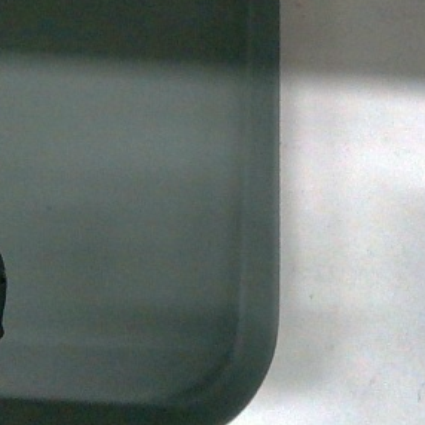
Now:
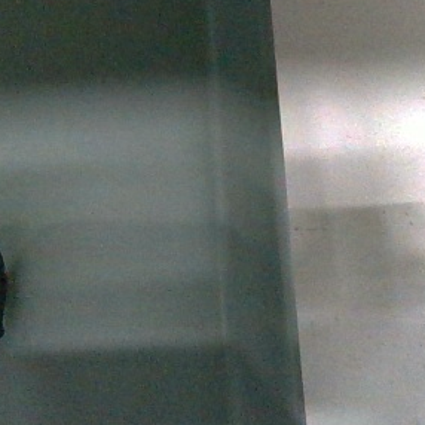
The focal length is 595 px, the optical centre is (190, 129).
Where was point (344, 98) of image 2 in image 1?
[318, 89]
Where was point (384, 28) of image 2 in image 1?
[342, 59]
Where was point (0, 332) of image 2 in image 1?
on the gripper
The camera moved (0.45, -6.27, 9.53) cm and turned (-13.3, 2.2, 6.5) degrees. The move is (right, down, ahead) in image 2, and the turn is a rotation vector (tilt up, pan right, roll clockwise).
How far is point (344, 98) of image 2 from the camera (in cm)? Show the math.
Match in image 1: (318, 89)
Lens distortion: small
Without the rotation = (318, 89) rotated by (13.3, -2.2, -6.5) degrees = (286, -67)
Shift in y = -67 - 98 = -165 px
Pixels from centre = -67 - 129 = -196 px
Depth = (focal length * move down - pixels from centre * move ahead) / shift = (595 * (-6.27) - (-196) * 9.53) / (-165) = (-3730.65 - (-1867.88)) / (-165) = -1862.77 / (-165) = 11.3 cm
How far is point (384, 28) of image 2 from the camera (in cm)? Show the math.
Match in image 1: (342, 59)
Lens distortion: small
Without the rotation = (342, 59) rotated by (13.3, -2.2, -6.5) degrees = (309, -103)
Shift in y = -103 - 28 = -131 px
Pixels from centre = -103 - 129 = -232 px
Depth = (focal length * move down - pixels from centre * move ahead) / shift = (595 * (-6.27) - (-232) * 9.53) / (-131) = (-3730.65 - (-2210.96)) / (-131) = -1519.69 / (-131) = 11.6 cm
